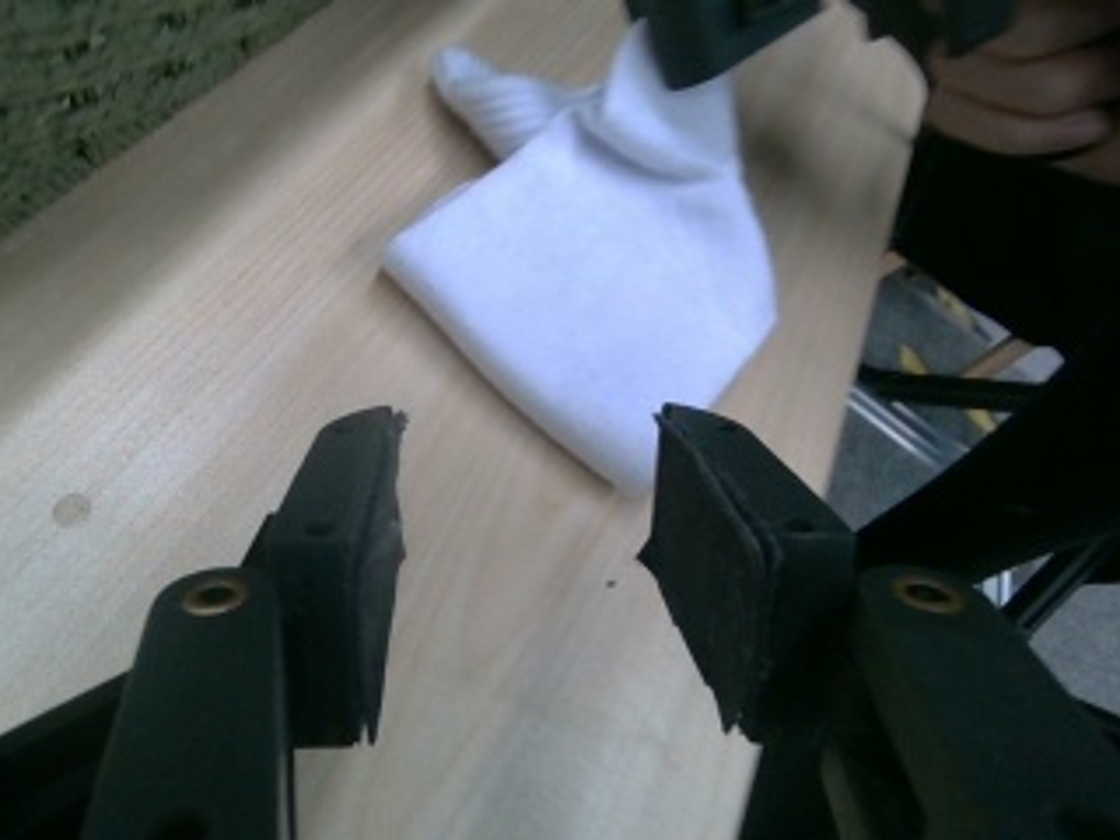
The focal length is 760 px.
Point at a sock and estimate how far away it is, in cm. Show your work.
Location: (586, 267)
Edges: (488, 142), (754, 347)
Size in pixels = sqrt((754 - 488)^2 + (347 - 142)^2) = 336 px
Real size ≈ 9.4 cm
Depth = focal length * real size / size in pixels = 760 * 9.4 / 336 = 21.3 cm
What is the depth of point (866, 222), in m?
0.286
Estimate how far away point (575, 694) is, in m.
0.162
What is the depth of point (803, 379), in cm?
23.4
